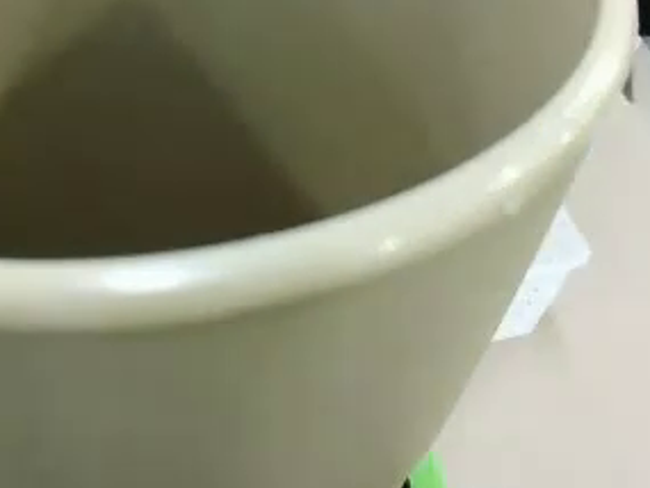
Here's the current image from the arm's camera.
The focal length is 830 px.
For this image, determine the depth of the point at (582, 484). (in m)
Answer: ~0.404 m
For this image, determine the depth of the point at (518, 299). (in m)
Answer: ~0.432 m
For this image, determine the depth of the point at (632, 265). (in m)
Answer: ~0.504 m
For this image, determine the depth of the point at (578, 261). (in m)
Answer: ~0.406 m
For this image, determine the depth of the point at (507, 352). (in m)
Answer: ~0.456 m
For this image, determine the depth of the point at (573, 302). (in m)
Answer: ~0.482 m
